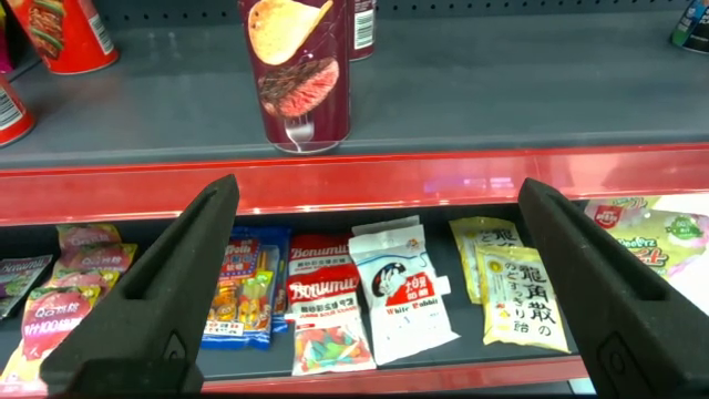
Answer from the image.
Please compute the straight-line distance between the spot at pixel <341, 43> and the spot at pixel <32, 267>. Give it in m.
0.815 metres.
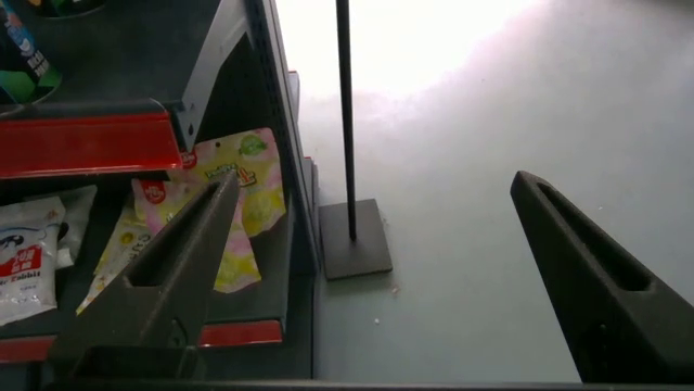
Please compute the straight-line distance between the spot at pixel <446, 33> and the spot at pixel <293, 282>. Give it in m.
1.690 metres.
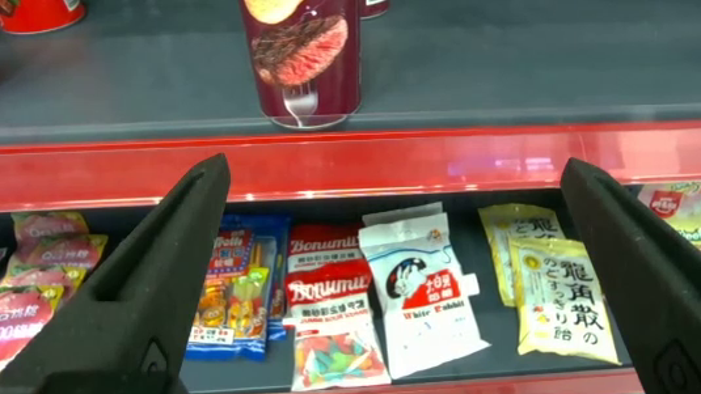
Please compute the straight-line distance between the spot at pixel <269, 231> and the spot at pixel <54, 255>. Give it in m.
0.347 metres.
